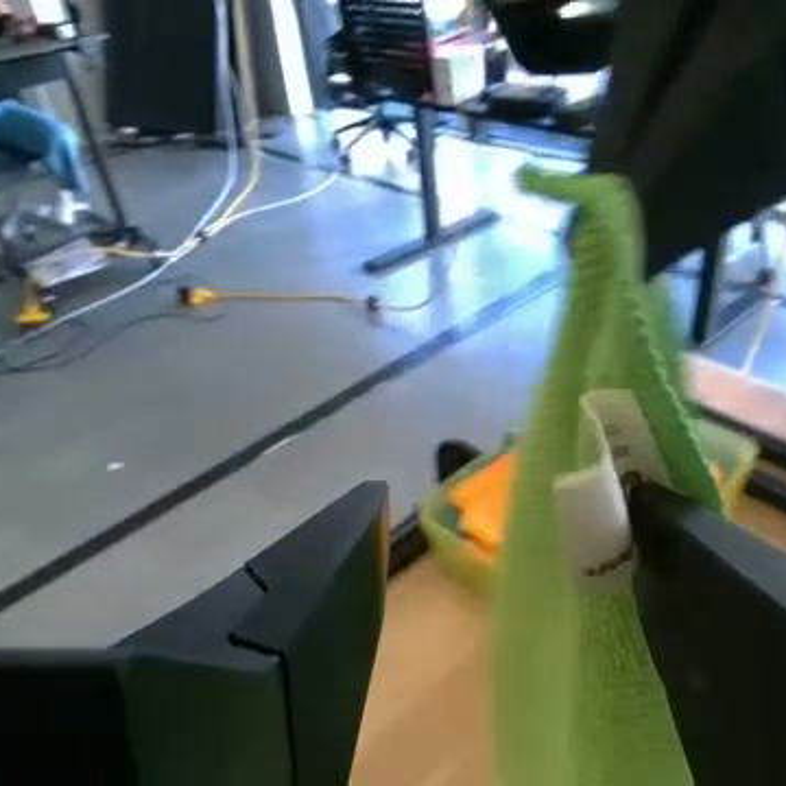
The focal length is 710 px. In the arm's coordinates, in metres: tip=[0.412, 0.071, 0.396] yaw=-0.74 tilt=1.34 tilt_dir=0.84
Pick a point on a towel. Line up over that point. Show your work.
Towel: at (603, 437)
Where the gripper would land: (510, 570)
Error right in the image: about 0.014 m
Error up in the image: about 0.002 m
Image right, in the arm's axes = (cos(yaw), sin(yaw)) = (cos(-0.74), sin(-0.74)) = (0.738, -0.674)
Image up, in the arm's axes = (-sin(yaw), cos(yaw)) = (0.674, 0.738)
Move = error right * image right + error up * image up = 0.014 * (0.738, -0.674) + 0.002 * (0.674, 0.738) = (0.012, -0.008) m
New position = tip + move = (0.412, 0.071) + (0.012, -0.008) = (0.424, 0.063) m
Distance to move = sqrt(0.012^2 + (-0.008)^2) = 0.014 m
Lined up before the move (within 0.02 m)? 0.014 < 0.02, so yes
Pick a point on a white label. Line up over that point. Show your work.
White label: at (592, 516)
Where the gripper would land: (510, 570)
Error right in the image: about 0.010 m
Error up in the image: about -0.008 m (measured in the arm's xy plane; from this camera angle, the point appears above the landing spot)
Image right, in the arm's axes = (cos(yaw), sin(yaw)) = (cos(-0.74), sin(-0.74)) = (0.738, -0.674)
Image up, in the arm's axes = (-sin(yaw), cos(yaw)) = (0.674, 0.738)
Move = error right * image right + error up * image up = 0.010 * (0.738, -0.674) + (-0.008) * (0.674, 0.738) = (0.002, -0.013) m
New position = tip + move = (0.412, 0.071) + (0.002, -0.013) = (0.414, 0.058) m
Distance to move = sqrt(0.002^2 + (-0.013)^2) = 0.013 m
Lined up before the move (within 0.02 m)? 0.013 < 0.02, so yes
